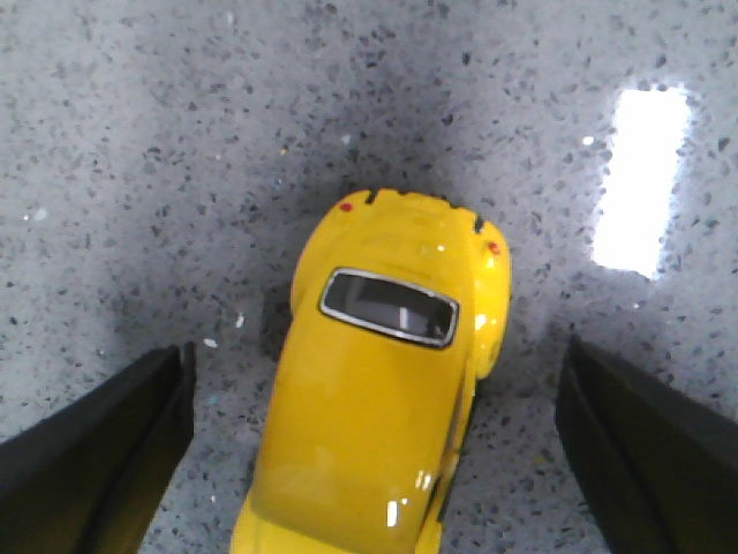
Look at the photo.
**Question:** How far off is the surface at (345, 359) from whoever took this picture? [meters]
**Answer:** approx. 0.097 meters

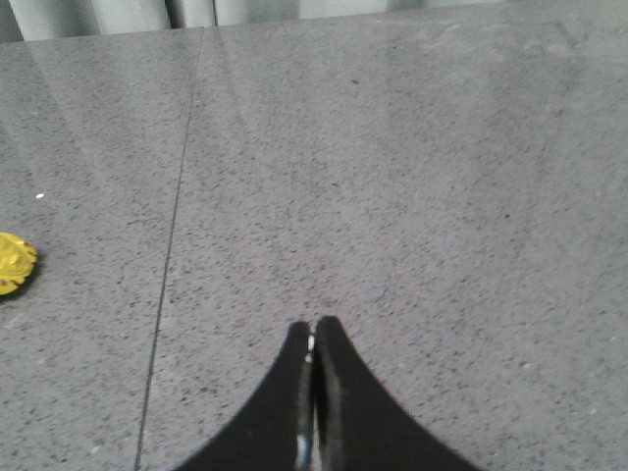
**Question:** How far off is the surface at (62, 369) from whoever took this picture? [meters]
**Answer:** approx. 0.268 meters

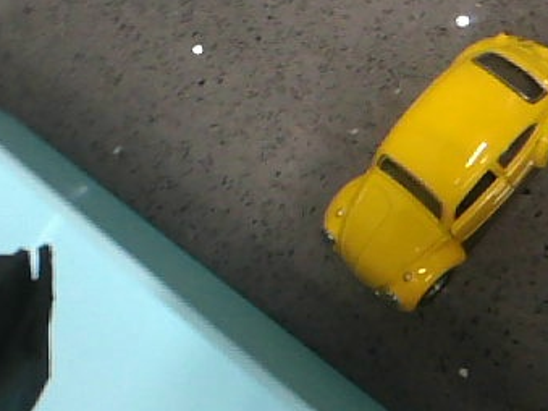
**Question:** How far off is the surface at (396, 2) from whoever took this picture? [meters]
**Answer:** approx. 0.319 meters

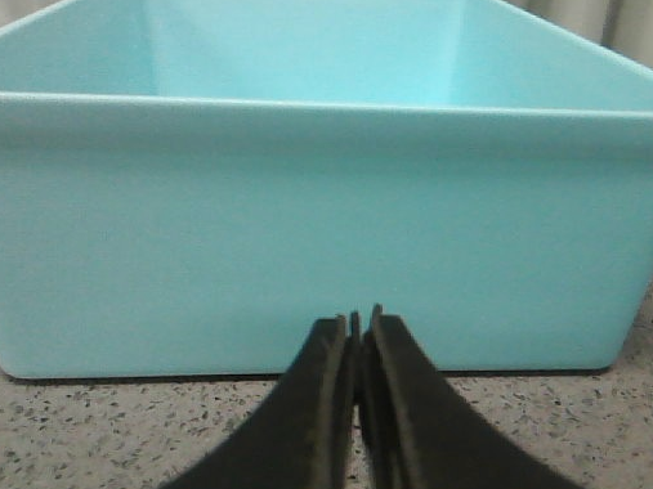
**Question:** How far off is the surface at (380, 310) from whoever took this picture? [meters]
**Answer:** approx. 0.207 meters

